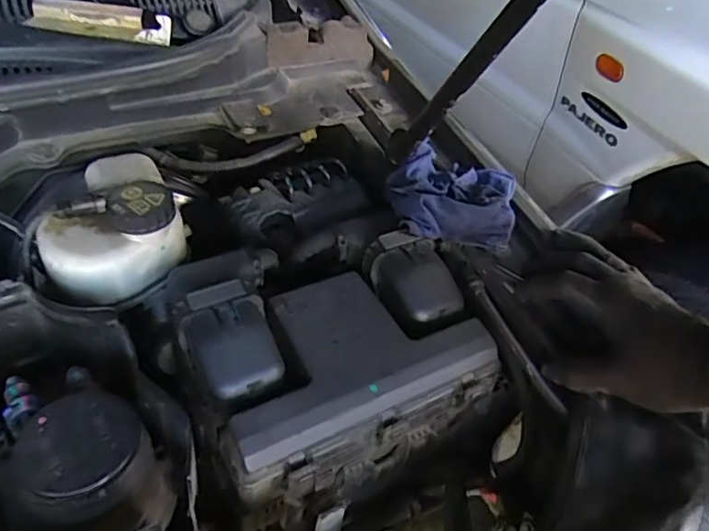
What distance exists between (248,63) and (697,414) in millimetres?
505

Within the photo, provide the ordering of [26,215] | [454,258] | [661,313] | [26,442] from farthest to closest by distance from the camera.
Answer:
[26,215] → [454,258] → [661,313] → [26,442]

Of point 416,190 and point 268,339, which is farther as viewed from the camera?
point 416,190

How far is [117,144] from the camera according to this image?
541mm

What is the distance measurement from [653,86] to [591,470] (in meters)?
0.912

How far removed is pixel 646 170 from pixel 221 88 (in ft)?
3.063

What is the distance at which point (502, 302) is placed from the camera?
490 millimetres

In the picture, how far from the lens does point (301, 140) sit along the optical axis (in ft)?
2.035

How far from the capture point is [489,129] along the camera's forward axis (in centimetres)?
147.7

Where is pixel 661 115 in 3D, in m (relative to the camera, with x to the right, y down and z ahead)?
(0.587, -0.287, 1.066)

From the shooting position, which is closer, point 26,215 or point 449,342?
point 449,342

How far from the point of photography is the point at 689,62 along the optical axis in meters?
1.003

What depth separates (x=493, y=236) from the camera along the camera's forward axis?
491 millimetres

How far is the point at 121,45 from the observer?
1.716ft

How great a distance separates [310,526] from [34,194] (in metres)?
0.451

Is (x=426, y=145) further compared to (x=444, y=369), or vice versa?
(x=426, y=145)

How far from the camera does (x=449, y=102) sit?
452mm

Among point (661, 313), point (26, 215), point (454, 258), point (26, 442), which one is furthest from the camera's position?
point (26, 215)

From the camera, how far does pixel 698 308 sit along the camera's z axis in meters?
1.113

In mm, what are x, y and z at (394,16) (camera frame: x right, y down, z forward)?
(121, -754, 1715)

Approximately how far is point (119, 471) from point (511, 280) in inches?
12.90

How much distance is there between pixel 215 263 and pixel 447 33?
131.6 centimetres

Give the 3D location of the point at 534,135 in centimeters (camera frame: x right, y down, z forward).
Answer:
(46.6, -33.5, 145.4)
